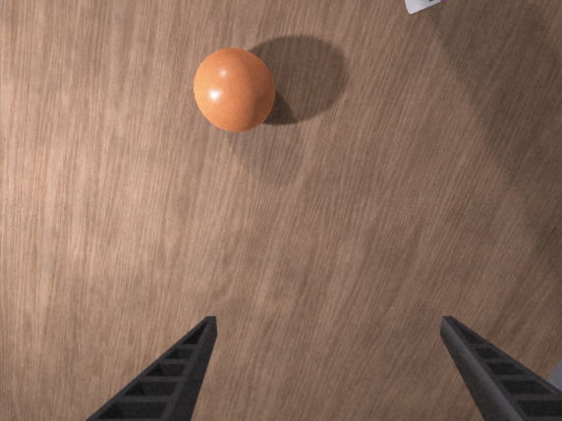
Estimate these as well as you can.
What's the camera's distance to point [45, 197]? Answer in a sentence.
From the lens, point [45, 197] is about 40.9 cm away.
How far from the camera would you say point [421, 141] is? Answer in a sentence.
The distance between the lens and point [421, 141] is 35.6 cm.
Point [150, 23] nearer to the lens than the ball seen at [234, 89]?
No
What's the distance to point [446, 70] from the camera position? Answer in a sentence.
In this image, the depth of point [446, 70] is roughly 33.5 cm.
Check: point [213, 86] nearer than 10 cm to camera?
No
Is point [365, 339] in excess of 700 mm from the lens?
No
